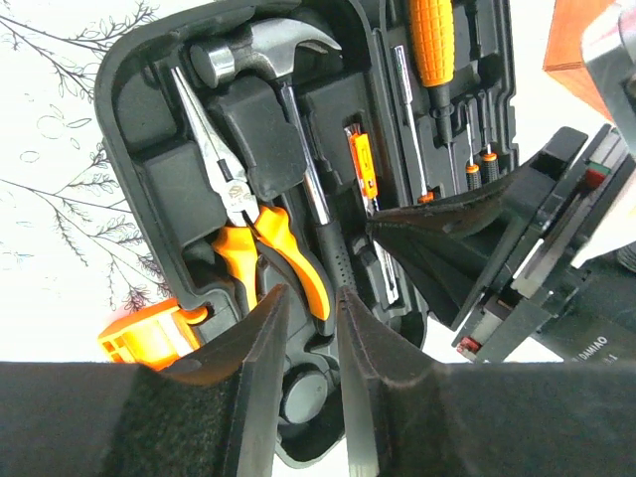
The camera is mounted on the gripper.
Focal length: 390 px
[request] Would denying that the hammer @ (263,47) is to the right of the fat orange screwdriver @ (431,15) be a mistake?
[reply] no
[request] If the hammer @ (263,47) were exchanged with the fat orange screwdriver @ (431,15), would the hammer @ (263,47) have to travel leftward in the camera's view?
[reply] no
